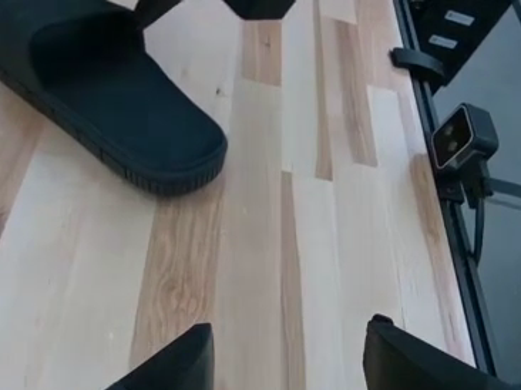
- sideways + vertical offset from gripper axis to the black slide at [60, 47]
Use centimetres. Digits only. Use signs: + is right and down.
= [-13.2, -8.5]
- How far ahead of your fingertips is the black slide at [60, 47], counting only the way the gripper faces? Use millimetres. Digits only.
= 236
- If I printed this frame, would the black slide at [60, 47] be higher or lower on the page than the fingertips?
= higher
